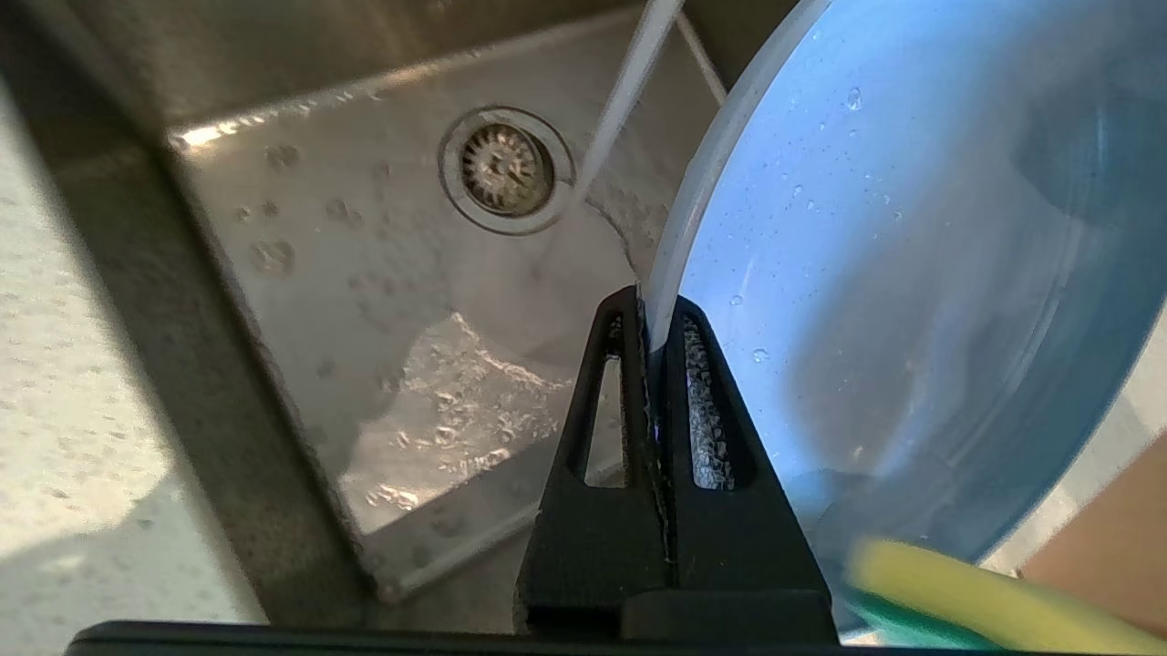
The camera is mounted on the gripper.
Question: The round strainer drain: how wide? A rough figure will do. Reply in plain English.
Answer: Side to side, the width of the round strainer drain is about 0.11 m.

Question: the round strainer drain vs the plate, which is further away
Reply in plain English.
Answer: In terms of distance to the camera, between the round strainer drain and the plate the larger belongs to the round strainer drain.

